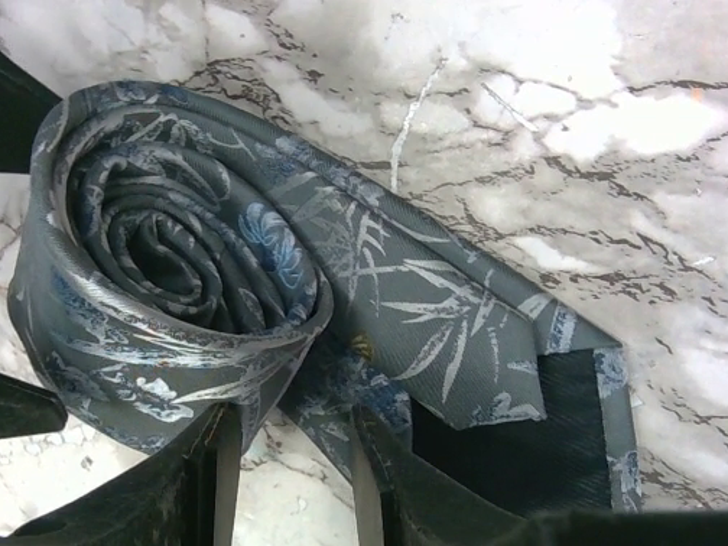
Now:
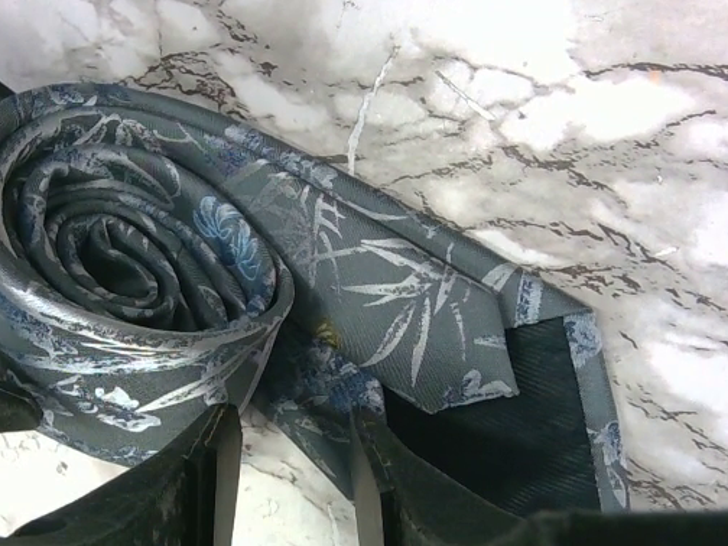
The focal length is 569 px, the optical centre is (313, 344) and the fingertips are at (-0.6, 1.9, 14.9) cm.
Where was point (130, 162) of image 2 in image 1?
[184, 162]
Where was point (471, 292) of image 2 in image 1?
[508, 318]
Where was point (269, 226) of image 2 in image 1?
[312, 236]
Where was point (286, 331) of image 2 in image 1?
[321, 340]
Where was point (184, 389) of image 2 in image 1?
[221, 387]
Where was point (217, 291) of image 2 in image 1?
[256, 295]
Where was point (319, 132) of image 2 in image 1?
[364, 138]
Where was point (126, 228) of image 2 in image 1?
[173, 226]
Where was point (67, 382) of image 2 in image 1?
[111, 368]
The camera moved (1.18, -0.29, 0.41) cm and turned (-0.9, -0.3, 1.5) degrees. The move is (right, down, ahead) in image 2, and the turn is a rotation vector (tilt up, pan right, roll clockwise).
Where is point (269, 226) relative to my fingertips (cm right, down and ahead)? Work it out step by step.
Match in image 1: (312, 236)
Lens distortion: small
With the camera's turn undone = (312, 236) rotated by (0.9, 0.3, -1.5) degrees = (312, 227)
Disparity in x = 312 - 269 = 43 px
Pixels from centre = 312 - 313 = -1 px
Depth = (focal length * move right - pixels from centre * move ahead) / disparity = (569 * 1.18 - (-1) * 0.41) / 43 = (671.42 - (-0.41)) / 43 = 671.83 / 43 = 15.6 cm
Right of the camera = (x - centre x) * depth / focal length = (269 - 313) * 15.6 / 569 = -1.2 cm
Down from the camera = (y - centre y) * depth / focal length = (226 - 344) * 15.6 / 569 = -3.2 cm
From the fingertips = (right, down, depth) - fingertips = (-1.2, -3.2, 15.6) - (-0.6, 1.9, 14.9) = (-0.6, -5.1, 0.7) cm
Would the fingertips close on that exact spot? no
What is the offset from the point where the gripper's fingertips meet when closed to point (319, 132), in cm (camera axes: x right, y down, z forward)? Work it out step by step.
Match in image 1: (364, 138)
Lens distortion: small
With the camera's turn undone = (364, 138) rotated by (0.9, 0.3, -1.5) degrees = (362, 126)
Disparity in x = 362 - 319 = 43 px
Pixels from centre = 362 - 313 = 49 px
Depth = (focal length * move right - pixels from centre * move ahead) / disparity = (569 * 1.18 - 49 * 0.41) / 43 = (671.42 - 20.09) / 43 = 651.33 / 43 = 15.1 cm
Right of the camera = (x - centre x) * depth / focal length = (319 - 313) * 15.1 / 569 = 0.2 cm
Down from the camera = (y - centre y) * depth / focal length = (132 - 344) * 15.1 / 569 = -5.6 cm
From the fingertips = (right, down, depth) - fingertips = (0.2, -5.6, 15.1) - (-0.6, 1.9, 14.9) = (0.8, -7.5, 0.2) cm
Would the fingertips close on that exact spot? no
